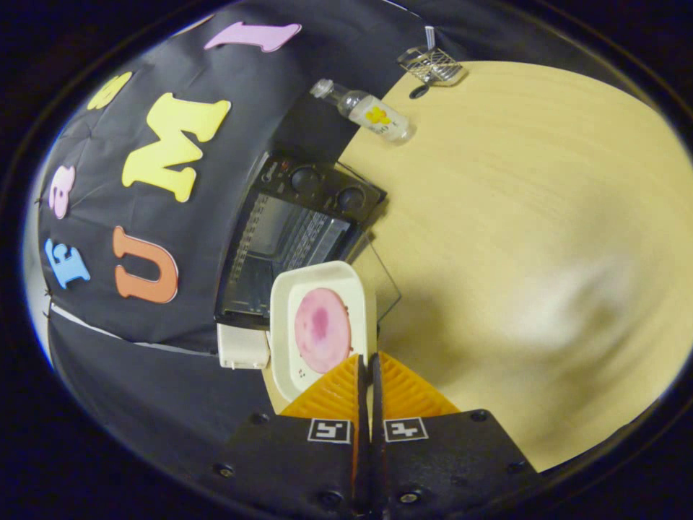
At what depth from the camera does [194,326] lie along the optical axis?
0.800 m

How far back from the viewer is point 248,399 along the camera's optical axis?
57.1cm

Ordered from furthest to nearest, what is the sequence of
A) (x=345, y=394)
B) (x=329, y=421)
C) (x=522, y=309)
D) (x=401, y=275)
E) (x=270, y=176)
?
1. (x=401, y=275)
2. (x=270, y=176)
3. (x=522, y=309)
4. (x=345, y=394)
5. (x=329, y=421)

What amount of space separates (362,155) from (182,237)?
59.8 cm

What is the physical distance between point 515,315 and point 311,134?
63.9cm

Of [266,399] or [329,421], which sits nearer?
[329,421]

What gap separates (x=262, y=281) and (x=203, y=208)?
0.360 m

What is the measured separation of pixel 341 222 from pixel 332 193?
6.6cm

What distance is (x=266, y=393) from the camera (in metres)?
0.588

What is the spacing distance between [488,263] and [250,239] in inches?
11.49

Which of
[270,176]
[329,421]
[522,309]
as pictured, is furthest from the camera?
[270,176]

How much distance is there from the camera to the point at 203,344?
0.875 m

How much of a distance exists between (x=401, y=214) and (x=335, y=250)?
4.90 inches

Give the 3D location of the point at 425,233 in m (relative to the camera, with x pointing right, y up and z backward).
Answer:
(0.097, 0.038, -0.274)

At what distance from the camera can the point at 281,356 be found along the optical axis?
0.690 feet

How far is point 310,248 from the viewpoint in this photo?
0.413 m

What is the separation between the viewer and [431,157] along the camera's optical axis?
0.293m

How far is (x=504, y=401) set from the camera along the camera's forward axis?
5.31 inches

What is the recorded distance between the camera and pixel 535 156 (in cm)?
16.1

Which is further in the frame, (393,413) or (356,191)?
(356,191)

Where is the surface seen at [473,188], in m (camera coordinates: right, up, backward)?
(0.144, 0.095, -0.228)

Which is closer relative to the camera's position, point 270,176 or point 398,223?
point 270,176

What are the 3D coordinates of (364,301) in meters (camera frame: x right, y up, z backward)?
(0.011, -0.029, -0.141)
